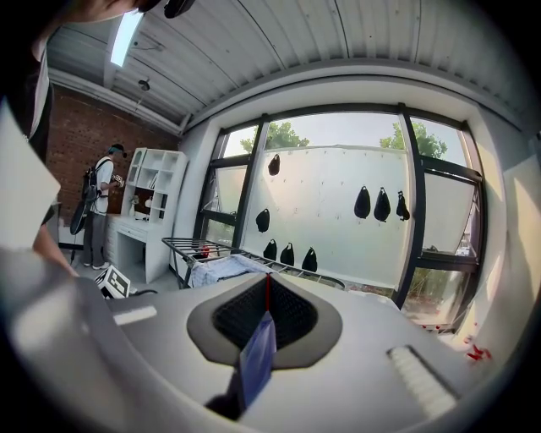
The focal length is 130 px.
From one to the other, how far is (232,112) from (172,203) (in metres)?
1.642

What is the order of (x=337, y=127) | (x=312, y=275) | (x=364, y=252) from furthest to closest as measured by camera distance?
(x=337, y=127), (x=364, y=252), (x=312, y=275)

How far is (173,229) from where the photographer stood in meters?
1.800

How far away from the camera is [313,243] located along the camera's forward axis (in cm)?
112.4

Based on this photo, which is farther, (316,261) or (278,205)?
(278,205)

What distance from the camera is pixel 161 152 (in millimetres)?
1561

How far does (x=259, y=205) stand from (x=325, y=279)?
1.043 meters

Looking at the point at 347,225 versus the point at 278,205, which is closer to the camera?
the point at 347,225

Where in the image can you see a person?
(101, 202)

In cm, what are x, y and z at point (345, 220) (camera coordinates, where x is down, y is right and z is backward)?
(8.1, 65.1, -102.0)

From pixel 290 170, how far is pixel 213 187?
1366 millimetres

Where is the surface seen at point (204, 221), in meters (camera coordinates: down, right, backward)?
(0.184, -1.111, -2.000)

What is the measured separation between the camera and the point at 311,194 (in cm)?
119.6

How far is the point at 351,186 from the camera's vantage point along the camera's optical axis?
1.026m

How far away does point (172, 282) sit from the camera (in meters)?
1.463

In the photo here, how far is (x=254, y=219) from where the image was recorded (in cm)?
146.9

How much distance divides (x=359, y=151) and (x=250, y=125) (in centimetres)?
154.7

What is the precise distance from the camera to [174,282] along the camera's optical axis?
4.847 feet
